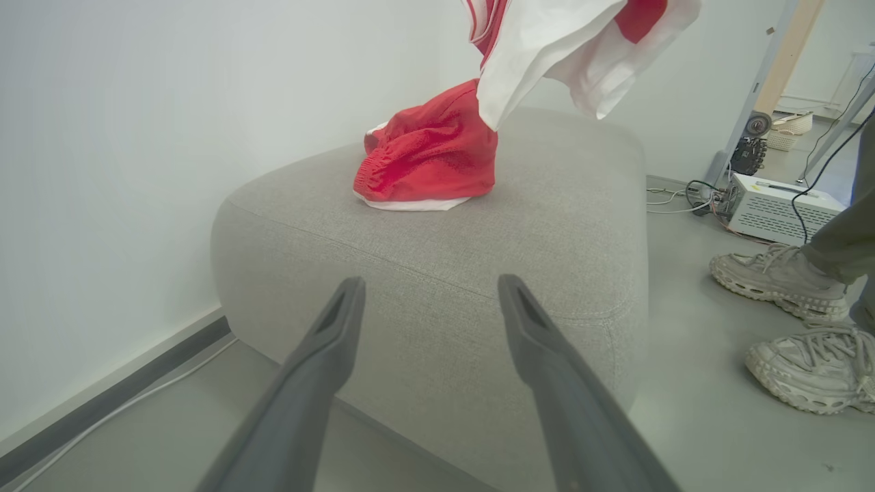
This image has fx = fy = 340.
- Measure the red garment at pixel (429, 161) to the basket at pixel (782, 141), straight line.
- Approximately 2.845 metres.
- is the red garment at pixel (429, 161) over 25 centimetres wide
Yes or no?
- No
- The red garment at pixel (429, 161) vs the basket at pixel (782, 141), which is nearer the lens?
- The red garment, by the look of it.
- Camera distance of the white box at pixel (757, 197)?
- Its depth is about 1.055 metres.
